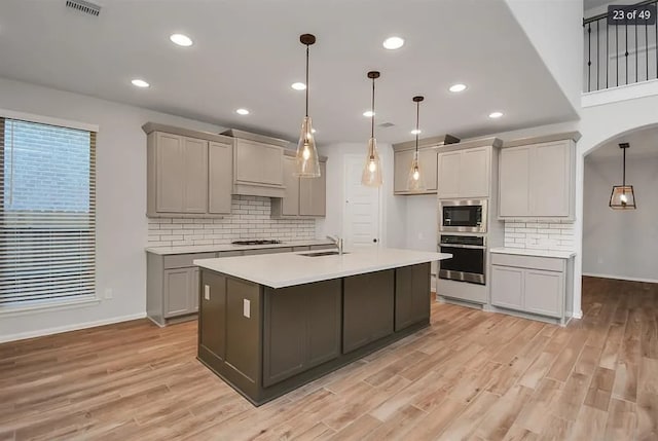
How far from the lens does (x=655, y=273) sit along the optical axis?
7090 mm

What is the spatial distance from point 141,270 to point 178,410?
8.33 feet

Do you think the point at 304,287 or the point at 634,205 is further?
the point at 634,205

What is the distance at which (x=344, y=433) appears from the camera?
6.92ft

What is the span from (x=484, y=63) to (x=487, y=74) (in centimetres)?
27

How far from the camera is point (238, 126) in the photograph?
5125mm

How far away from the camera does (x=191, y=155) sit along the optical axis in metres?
4.45

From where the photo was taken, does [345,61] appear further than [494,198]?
No

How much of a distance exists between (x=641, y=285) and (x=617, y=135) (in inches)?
165

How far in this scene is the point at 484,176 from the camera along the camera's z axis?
16.0 ft

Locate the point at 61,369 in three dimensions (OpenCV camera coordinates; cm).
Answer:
(-224, 125, 290)

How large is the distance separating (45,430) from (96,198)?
2.62 meters

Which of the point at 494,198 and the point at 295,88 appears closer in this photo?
the point at 295,88

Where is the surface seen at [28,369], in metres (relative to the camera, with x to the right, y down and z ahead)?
(-2.50, 1.24, 2.88)

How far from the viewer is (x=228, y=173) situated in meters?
4.81

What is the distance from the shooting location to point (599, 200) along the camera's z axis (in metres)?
7.72

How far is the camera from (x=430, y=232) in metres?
6.06

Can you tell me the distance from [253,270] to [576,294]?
4.41 metres

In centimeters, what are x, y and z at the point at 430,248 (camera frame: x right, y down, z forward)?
(177, 49, 607)

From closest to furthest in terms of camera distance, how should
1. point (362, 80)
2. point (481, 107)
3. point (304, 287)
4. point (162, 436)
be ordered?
point (162, 436) → point (304, 287) → point (362, 80) → point (481, 107)

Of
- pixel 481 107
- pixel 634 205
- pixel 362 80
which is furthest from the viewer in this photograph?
pixel 634 205

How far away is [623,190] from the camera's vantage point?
667 centimetres

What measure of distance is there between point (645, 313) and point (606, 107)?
288 centimetres
